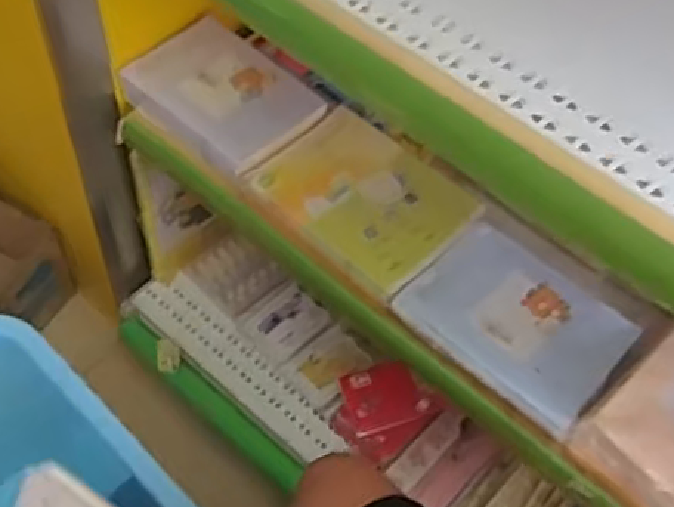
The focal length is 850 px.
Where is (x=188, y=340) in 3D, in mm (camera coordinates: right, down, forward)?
(-187, 110, 1073)

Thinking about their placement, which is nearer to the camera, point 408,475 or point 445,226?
point 445,226

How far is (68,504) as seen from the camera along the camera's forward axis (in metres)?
0.526

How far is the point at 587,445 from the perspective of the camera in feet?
2.215

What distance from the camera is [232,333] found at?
1.081 metres

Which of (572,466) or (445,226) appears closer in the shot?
(572,466)

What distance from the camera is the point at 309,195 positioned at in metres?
0.801

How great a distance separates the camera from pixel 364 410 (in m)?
0.982

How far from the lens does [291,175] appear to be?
32.10 inches

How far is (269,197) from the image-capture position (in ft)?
2.590

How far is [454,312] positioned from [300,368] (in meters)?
0.357

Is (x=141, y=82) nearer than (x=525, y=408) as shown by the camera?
No

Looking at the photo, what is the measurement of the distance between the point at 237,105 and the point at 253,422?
0.400 meters

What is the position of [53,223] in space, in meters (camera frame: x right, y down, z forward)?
(-0.387, -0.040, 1.163)

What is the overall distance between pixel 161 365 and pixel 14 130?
34.3 cm

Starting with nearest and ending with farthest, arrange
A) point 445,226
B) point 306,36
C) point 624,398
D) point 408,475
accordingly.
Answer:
point 306,36 < point 624,398 < point 445,226 < point 408,475

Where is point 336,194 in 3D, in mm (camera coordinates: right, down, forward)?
(-1, -56, 806)

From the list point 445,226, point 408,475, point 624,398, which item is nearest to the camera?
point 624,398

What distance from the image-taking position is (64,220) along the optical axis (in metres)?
1.143

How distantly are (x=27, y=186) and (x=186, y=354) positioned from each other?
31.6cm

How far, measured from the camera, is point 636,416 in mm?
671

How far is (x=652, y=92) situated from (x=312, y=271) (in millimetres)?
348

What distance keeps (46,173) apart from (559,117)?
0.748 m
